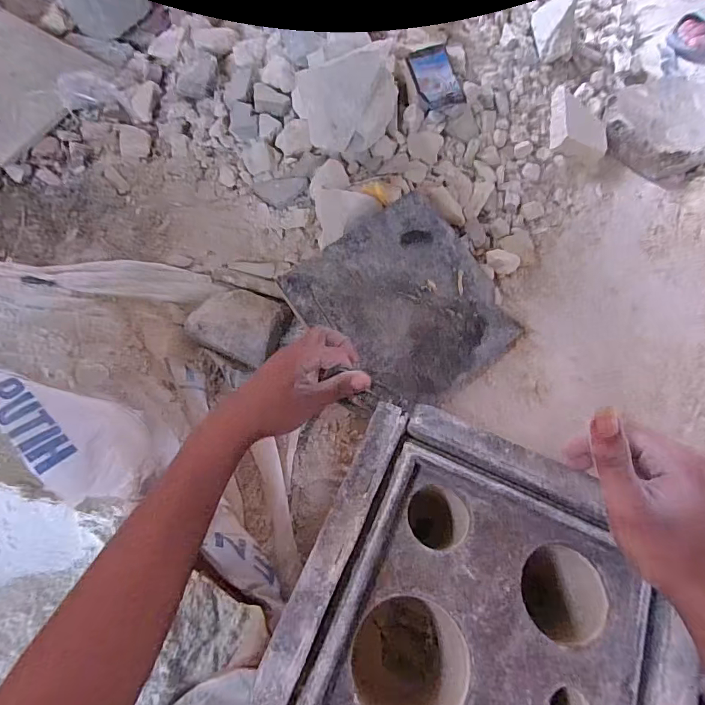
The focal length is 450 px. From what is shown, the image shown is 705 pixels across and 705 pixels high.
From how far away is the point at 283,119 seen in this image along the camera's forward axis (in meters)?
0.683

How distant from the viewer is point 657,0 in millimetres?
908

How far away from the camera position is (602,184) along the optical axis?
28.94 inches

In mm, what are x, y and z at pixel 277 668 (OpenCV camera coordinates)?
(-45, 192, 271)

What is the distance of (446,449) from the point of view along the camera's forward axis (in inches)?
13.27

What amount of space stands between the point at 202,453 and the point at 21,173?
605 mm

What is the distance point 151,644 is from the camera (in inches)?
11.57

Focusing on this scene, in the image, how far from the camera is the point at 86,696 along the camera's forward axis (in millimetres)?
256

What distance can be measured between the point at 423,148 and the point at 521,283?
0.823 feet

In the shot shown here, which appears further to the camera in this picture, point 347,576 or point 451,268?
point 451,268

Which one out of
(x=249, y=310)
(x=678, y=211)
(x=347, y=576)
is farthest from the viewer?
(x=678, y=211)

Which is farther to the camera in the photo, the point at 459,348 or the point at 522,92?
the point at 522,92

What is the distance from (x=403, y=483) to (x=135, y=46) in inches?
34.29

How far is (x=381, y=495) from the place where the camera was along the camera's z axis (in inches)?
12.62

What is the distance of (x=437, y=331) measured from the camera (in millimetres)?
584

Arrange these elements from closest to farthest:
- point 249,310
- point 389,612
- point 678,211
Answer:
point 389,612
point 249,310
point 678,211

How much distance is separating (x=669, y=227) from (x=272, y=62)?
26.54 inches

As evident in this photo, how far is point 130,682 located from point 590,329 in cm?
64.3

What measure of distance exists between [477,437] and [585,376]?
35.1 cm

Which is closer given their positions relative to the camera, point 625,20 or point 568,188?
point 568,188

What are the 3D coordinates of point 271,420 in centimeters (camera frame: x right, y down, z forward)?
(-6.9, 5.8, 38.2)

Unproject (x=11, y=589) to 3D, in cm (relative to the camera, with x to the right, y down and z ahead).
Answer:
(-34.3, 23.9, 44.9)

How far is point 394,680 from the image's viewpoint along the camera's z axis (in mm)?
357
